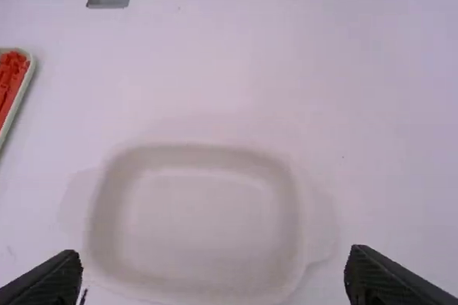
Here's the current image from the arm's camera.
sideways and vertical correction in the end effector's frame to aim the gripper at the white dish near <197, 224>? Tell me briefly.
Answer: You'd move 1.6cm left and 11.5cm down.
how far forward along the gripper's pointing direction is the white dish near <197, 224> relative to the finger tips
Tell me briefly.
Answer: About 16.3cm, forward only.
